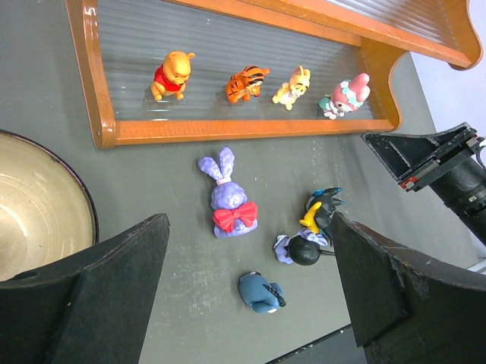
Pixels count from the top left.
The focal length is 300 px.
Right or left: which way to slide the gripper toward the purple bunny @ [235, 214]? Use a full sentence. Relative to the gripper, the purple bunny @ [235, 214] is on the left.
So if I just push forward from here, do I pass within 5 centimeters of the yellow rabbit @ [292, 90]? No.
How far does the hand have to reach forward to get level with the tan round bowl @ [48, 212]? Use a full sentence. The axial distance from the jaws to the tan round bowl @ [48, 212] is 3.0 centimeters.
how far left or right do the fingers have to go to be in line with the striped tiger @ [244, 83]
Use a full sentence. The sideways correction needed to align the end effector with the striped tiger @ [244, 83] is 0.6 centimeters to the left.
Along the approach direction, how far is the purple bunny @ [235, 214] past the fingertips? Use a full sentence. Counting only the direction the gripper points, the purple bunny @ [235, 214] is ahead of the jaw tips by 7.9 centimeters.
Along the approach vector, what's the offset from the TCP to the striped tiger @ [244, 83]? Use a full sentence. The fingertips would draw even with the striped tiger @ [244, 83] after a forward move of 19.9 centimeters.
Please say if the tan round bowl @ [48, 212] is on the left or right of the tool. Use a full sentence. The lateral correction needed for the tan round bowl @ [48, 212] is to the left.
